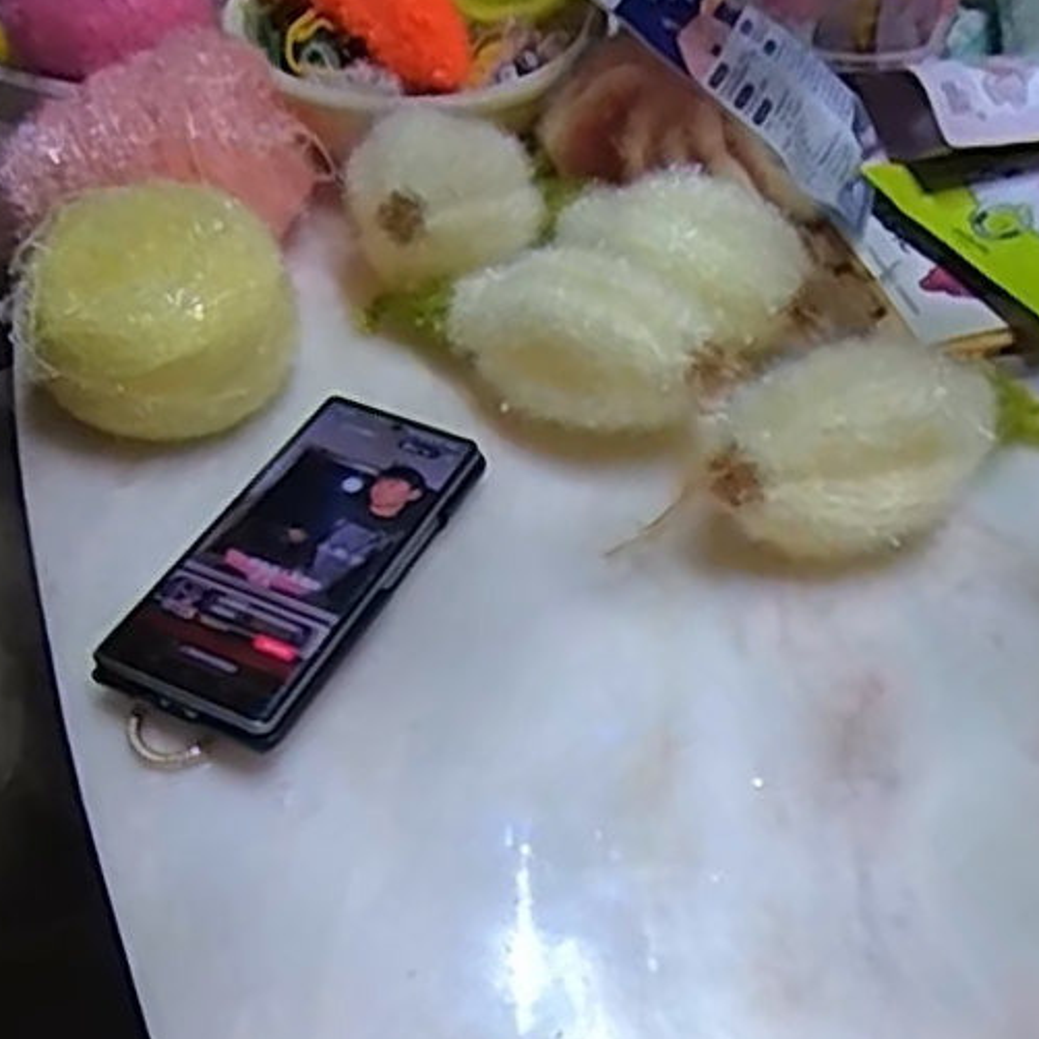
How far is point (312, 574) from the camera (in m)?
0.45
